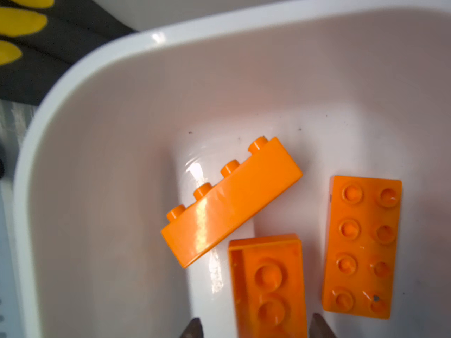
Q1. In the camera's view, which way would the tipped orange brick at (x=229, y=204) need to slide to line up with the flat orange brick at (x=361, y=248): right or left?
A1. Right.

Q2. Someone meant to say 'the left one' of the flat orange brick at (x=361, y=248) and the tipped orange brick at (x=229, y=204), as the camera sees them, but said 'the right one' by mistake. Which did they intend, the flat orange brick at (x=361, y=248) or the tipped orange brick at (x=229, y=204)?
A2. The tipped orange brick.

